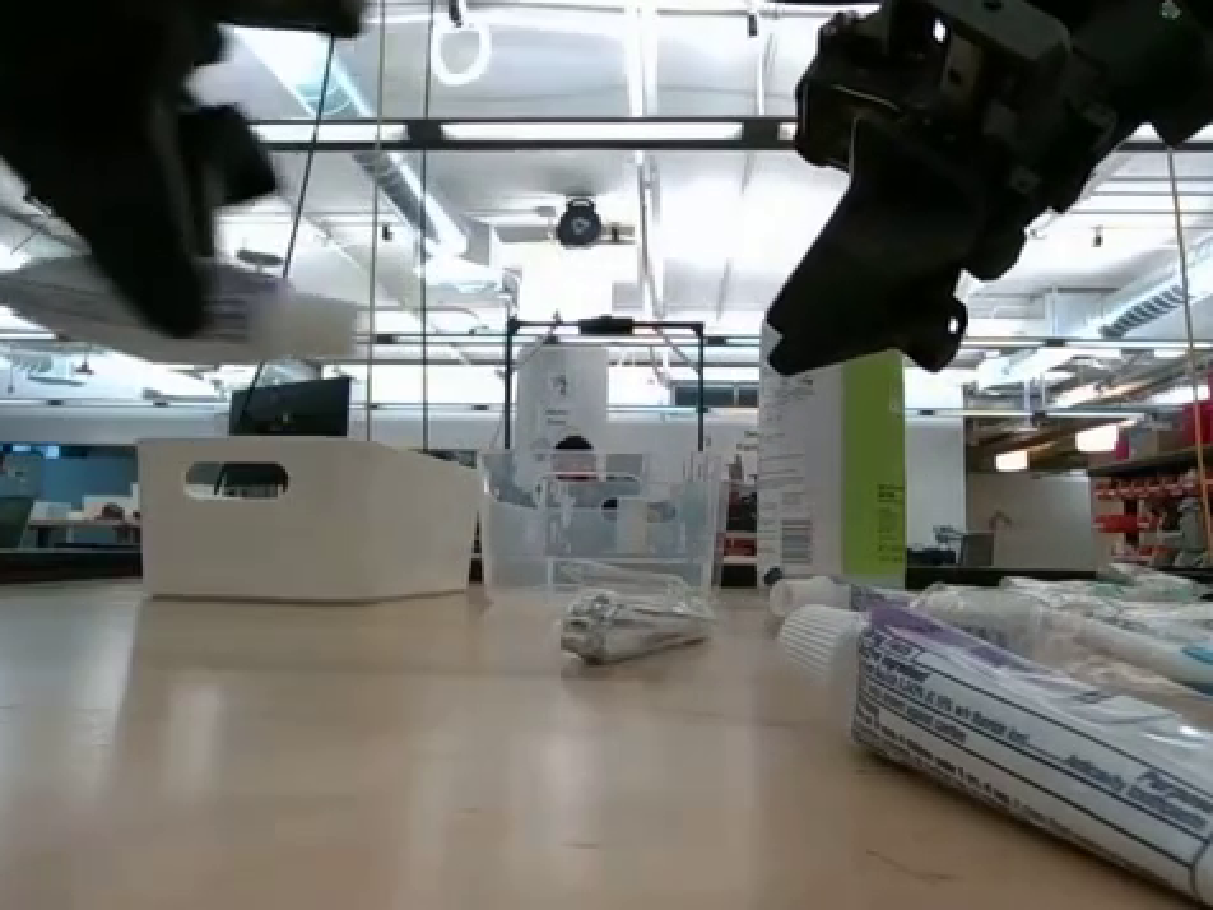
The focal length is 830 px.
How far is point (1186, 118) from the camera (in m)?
0.35
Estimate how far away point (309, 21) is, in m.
0.27
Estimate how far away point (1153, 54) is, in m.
0.31
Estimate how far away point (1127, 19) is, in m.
0.31
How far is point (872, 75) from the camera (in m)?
0.33
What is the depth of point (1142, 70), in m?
0.31
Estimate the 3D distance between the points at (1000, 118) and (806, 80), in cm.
7.6
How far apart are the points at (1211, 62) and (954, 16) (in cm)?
16.2
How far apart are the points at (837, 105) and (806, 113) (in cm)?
1.6
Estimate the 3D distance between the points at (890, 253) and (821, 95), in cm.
9.5
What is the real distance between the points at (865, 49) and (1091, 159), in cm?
9.7
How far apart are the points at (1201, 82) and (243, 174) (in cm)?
37.9
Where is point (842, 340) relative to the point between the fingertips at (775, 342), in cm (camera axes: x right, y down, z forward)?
2.8, -0.3, 1.4
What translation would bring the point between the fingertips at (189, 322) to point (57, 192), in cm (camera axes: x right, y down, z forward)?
-2.2, -2.9, -2.1
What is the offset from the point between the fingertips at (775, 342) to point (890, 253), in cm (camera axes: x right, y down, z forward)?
3.5, -2.7, -2.7
